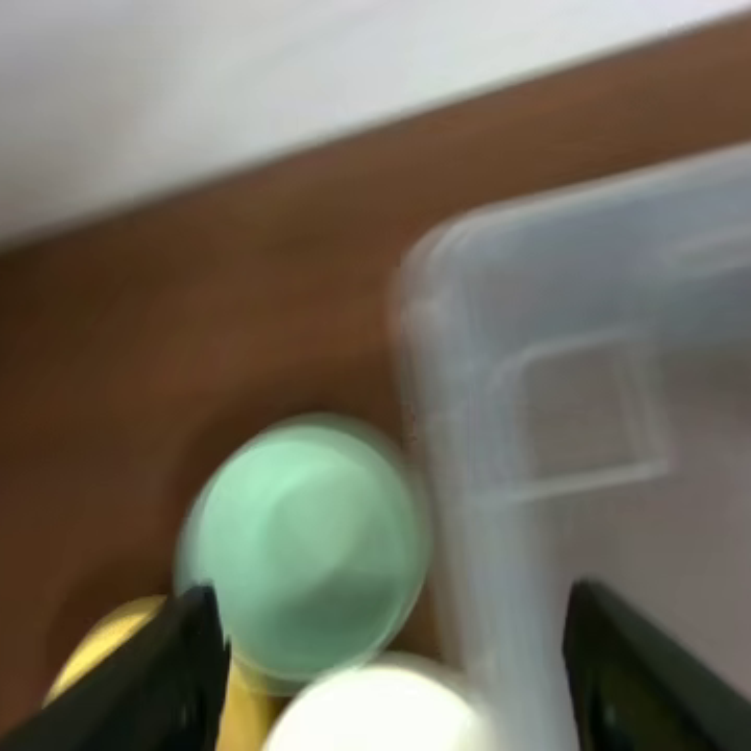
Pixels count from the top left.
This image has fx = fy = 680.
The sideways correction needed to align the end effector with the container at pixel [631, 303] is 11.0 centimetres right.
Moving straight along its axis, the tool tip reaches the level of the container at pixel [631, 303] after 23.8 centimetres.
Along the gripper's pointing direction, the green cup at pixel [305, 533] lies ahead of the fingertips by 23.2 centimetres.
In the left-right direction, the green cup at pixel [305, 533] is displaced from the claw by 5.4 centimetres left.
